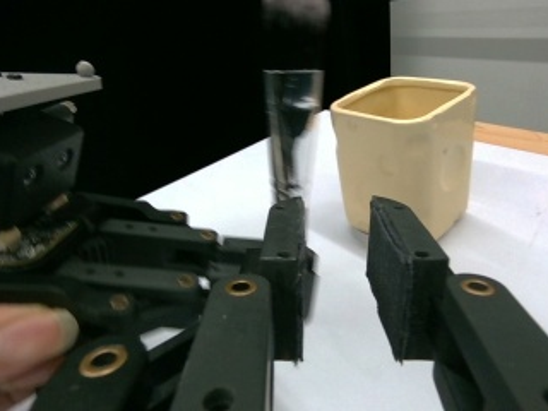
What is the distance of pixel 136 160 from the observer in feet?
3.148

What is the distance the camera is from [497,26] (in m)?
1.211

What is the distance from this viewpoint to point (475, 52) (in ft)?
4.276

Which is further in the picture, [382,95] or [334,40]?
[334,40]

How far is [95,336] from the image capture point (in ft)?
0.406

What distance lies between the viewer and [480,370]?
0.053m

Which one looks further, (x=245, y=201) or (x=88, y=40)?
(x=88, y=40)

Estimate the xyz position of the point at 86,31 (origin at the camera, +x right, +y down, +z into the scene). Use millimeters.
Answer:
(-391, -365, 810)

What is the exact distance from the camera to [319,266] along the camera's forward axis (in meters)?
0.291

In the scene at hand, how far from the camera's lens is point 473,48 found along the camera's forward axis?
1.306m

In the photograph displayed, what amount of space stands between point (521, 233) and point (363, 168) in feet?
0.436

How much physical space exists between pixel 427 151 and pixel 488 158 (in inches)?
7.37

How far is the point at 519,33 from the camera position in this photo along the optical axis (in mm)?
1173

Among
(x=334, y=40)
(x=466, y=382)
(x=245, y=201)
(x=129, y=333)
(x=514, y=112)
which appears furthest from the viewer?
(x=514, y=112)

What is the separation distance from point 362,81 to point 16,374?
4.577 ft

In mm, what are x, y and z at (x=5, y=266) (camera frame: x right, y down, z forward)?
(-88, 20, 129)

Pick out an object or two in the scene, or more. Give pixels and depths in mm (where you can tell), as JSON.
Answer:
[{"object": "cup", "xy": [408, 146], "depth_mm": 224}, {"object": "brush", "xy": [293, 136]}]

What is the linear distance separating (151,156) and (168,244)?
2.842ft
